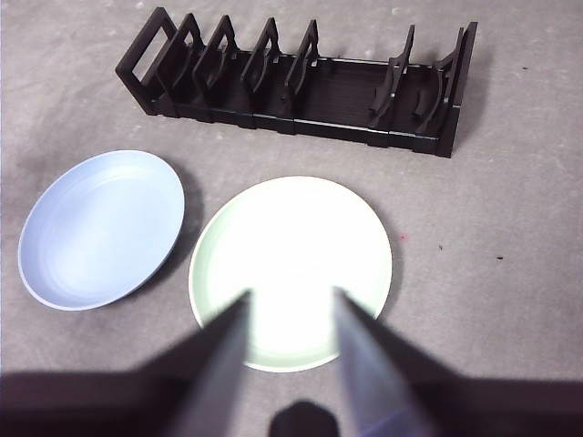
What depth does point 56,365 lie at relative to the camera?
42.1 centimetres

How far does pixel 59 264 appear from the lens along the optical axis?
0.477m

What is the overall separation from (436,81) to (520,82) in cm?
10.0

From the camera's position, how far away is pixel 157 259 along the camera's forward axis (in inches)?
17.97

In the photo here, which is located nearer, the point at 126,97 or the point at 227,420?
the point at 227,420

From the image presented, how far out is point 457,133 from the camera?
46.0 cm

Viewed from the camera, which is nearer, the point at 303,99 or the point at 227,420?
the point at 227,420

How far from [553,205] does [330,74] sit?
297 millimetres

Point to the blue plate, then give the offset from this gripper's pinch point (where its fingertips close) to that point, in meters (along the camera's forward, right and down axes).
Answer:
(103, 228), offset (0.353, -0.230, -0.012)

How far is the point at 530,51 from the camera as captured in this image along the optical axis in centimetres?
49.1

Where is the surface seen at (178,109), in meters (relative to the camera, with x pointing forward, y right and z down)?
(0.538, -0.158, -0.141)

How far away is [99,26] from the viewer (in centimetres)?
67.9

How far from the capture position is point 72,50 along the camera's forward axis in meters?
0.663

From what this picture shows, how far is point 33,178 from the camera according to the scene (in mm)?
549

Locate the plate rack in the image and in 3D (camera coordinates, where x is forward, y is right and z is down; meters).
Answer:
(301,82), at (0.503, 0.003, -0.165)

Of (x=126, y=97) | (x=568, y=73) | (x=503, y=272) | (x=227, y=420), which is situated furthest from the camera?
(x=126, y=97)

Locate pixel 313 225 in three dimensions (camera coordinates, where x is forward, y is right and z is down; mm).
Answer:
(441, 16, 9)

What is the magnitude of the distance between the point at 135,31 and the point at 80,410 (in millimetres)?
723

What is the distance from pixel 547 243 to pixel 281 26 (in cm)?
45.0

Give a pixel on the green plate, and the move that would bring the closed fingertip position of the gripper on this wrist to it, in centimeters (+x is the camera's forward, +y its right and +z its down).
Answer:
(291, 264), offset (29.1, -0.7, 2.3)
